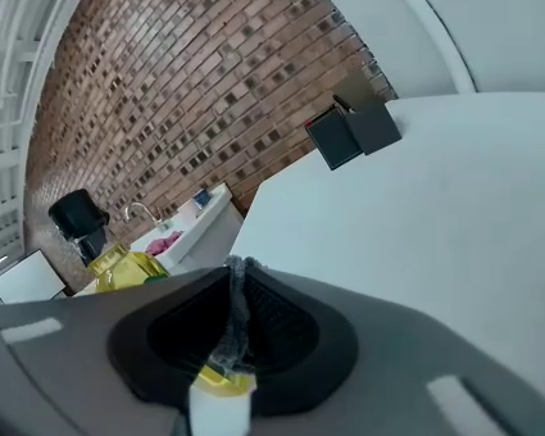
Q: Depth of point (266, 5) from the viewer (m)? Format: JSON
A: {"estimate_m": 0.465}
Q: Guess how far point (236, 326) is from the lens. Measure in m. Format: JSON
A: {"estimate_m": 0.109}
Q: What is the depth value of point (291, 239) (m)? Format: JSON
A: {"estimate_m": 0.321}
